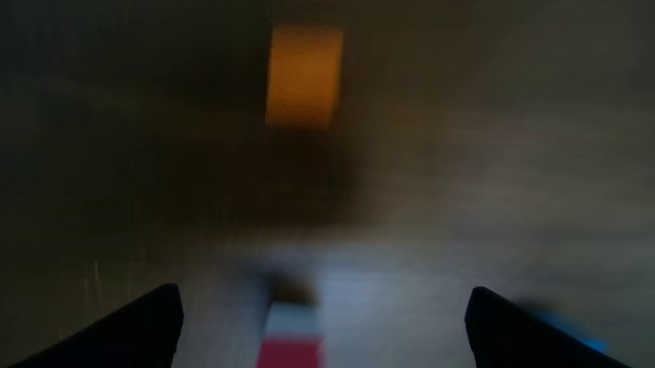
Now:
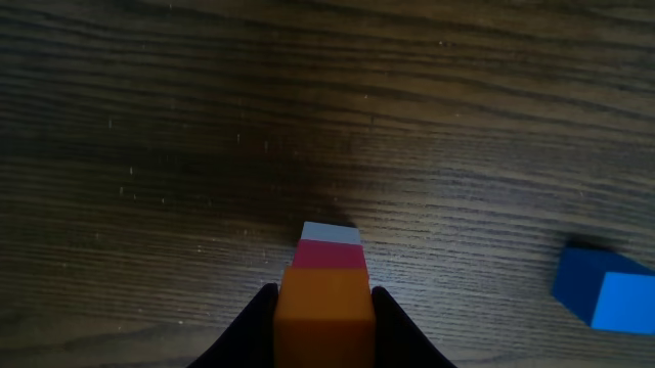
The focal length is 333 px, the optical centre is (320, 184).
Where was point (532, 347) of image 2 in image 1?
out of view
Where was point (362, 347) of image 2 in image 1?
moved
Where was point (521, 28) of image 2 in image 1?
[452, 133]
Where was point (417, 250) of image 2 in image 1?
[375, 331]
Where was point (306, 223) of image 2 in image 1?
[271, 313]
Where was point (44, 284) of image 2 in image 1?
out of view
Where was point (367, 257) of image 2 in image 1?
[330, 340]
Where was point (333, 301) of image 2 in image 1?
out of view
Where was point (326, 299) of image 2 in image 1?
out of view
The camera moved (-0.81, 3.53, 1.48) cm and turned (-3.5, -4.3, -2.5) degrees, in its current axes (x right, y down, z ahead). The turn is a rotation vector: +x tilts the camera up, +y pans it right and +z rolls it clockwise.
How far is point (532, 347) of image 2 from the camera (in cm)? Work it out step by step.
Match in image 1: out of view, so can't triangulate
Depth: about 16.8 cm
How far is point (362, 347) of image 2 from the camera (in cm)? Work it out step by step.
Match in image 1: it moved, so can't triangulate
Depth: about 7.9 cm
